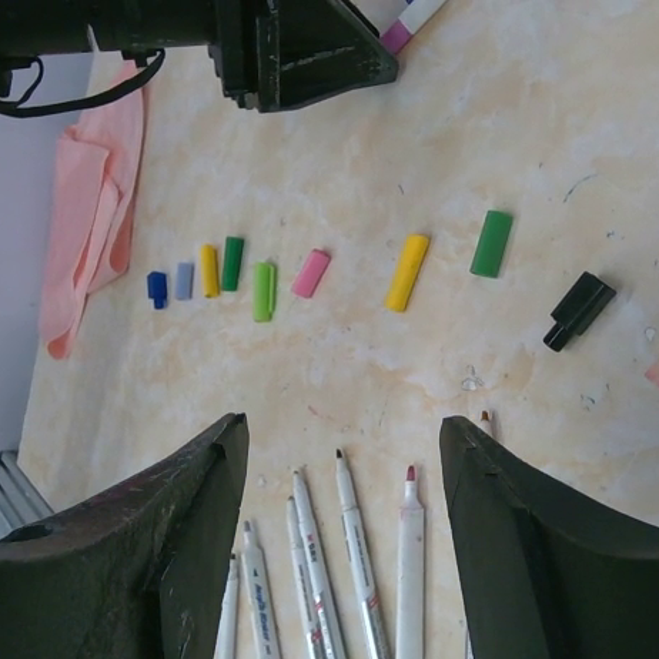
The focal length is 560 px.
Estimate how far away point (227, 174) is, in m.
0.448
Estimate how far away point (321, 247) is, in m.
0.357
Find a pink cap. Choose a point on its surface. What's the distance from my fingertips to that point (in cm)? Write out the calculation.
Where the fingertips would meet: pixel (346, 423), depth: about 14.9 cm
Pink cap: pixel (318, 260), depth: about 34.7 cm
Forward = object depth - fingertip depth = 34.7 - 14.9 = 19.8 cm
Right of the fingertips: about -2.2 cm
Down from the fingertips: about -7.4 cm
Straight-line distance = sqrt(forward^2 + right^2 + down^2) = sqrt(19.8^2 + (-2.2)^2 + (-7.4)^2) = 21.3 cm
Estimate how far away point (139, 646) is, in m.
0.072
